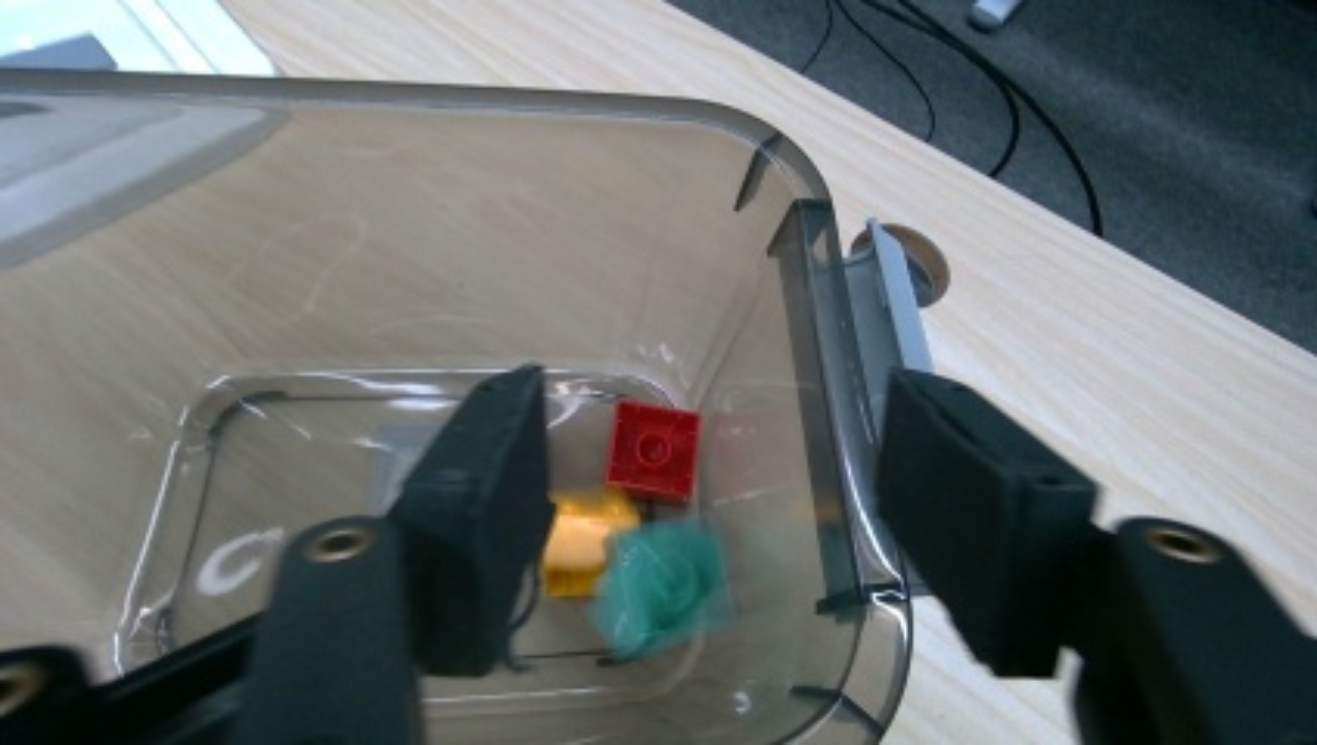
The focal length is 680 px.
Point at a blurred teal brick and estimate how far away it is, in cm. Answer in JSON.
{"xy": [669, 588], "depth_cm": 22.3}
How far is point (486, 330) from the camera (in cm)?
26.3
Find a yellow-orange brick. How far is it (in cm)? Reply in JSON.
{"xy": [582, 544], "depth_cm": 22.0}
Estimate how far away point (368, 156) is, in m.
0.184
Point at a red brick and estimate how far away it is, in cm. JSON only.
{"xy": [653, 451], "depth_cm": 25.1}
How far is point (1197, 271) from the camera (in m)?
1.203
